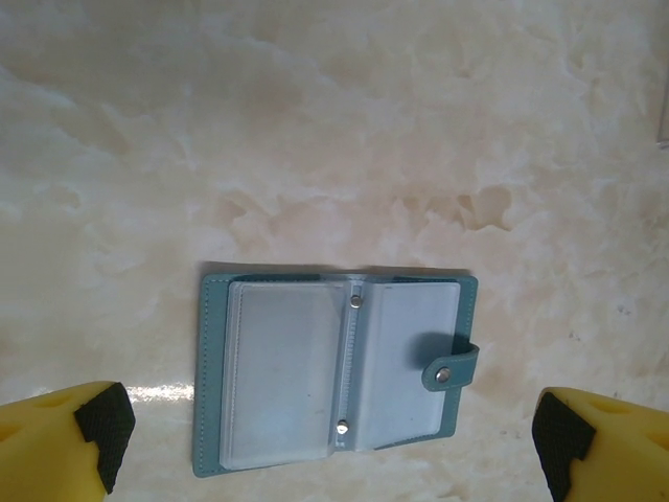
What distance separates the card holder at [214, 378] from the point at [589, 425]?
160 millimetres
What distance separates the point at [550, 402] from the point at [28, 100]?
199 millimetres
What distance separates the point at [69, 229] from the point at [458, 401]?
230 millimetres
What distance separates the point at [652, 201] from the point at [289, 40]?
286 millimetres
